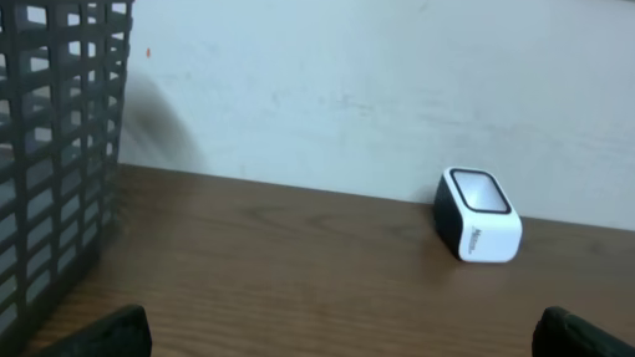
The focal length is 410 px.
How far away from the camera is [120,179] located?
1.906ft

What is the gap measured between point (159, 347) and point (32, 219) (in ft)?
0.450

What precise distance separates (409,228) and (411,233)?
15 mm

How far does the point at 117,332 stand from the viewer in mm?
88

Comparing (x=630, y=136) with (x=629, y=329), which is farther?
(x=630, y=136)

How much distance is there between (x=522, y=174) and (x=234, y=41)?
0.492 metres

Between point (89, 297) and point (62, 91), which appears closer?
point (62, 91)

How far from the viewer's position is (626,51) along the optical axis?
0.573 m

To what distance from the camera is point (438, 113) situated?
0.604m

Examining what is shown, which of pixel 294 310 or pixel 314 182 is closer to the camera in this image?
pixel 294 310

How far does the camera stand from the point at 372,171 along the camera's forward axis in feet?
2.095

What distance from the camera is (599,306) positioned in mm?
466

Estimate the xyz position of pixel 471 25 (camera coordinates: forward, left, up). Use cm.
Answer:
(55.6, -21.6, 21.4)

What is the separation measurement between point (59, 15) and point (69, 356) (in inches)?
10.08

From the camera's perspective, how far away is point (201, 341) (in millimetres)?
340

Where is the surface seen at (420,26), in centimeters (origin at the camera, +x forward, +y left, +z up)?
(55.7, -14.3, 21.1)

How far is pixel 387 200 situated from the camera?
650 mm

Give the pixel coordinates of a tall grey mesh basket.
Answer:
(26, 174)
